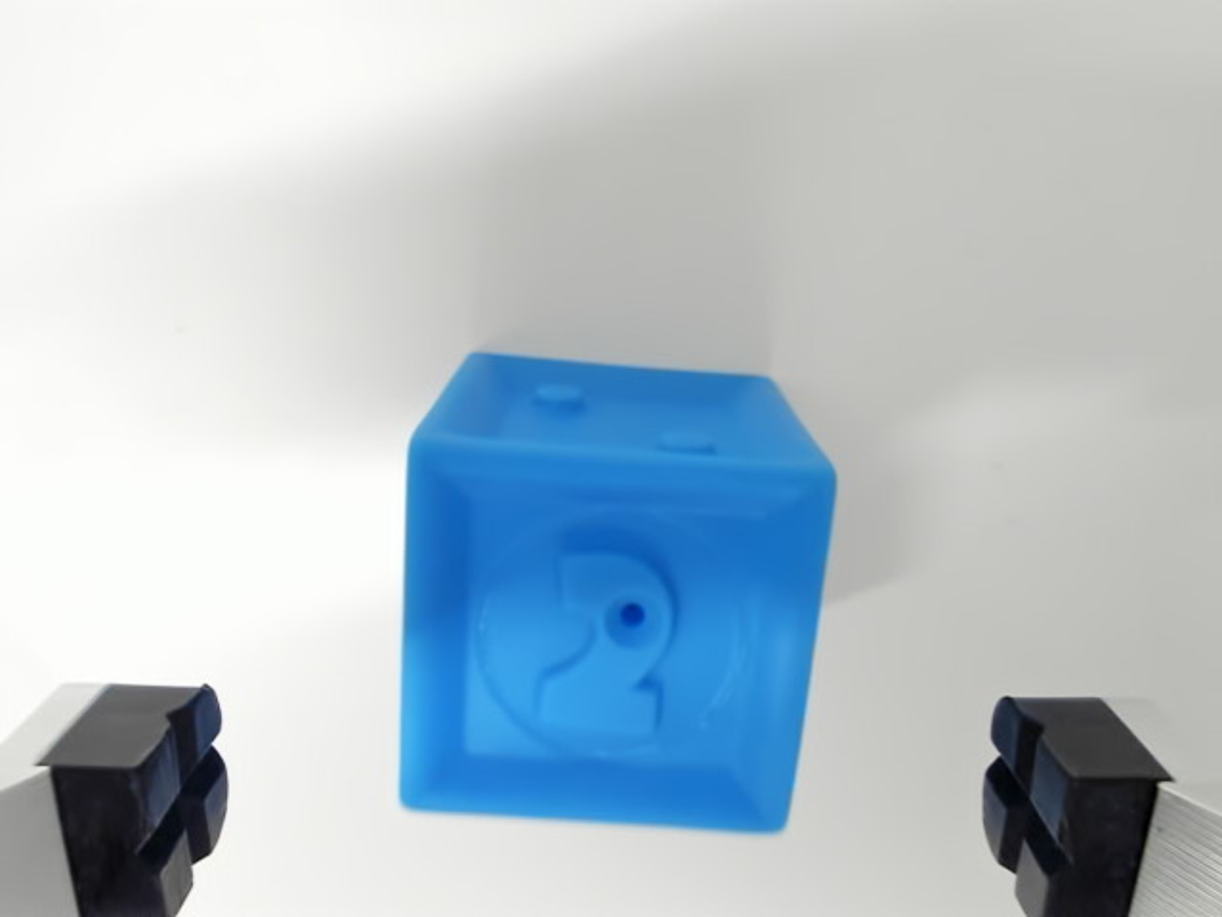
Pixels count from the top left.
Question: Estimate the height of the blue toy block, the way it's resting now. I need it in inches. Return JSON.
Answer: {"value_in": 2.1}

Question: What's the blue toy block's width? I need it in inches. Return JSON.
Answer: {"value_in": 2.1}

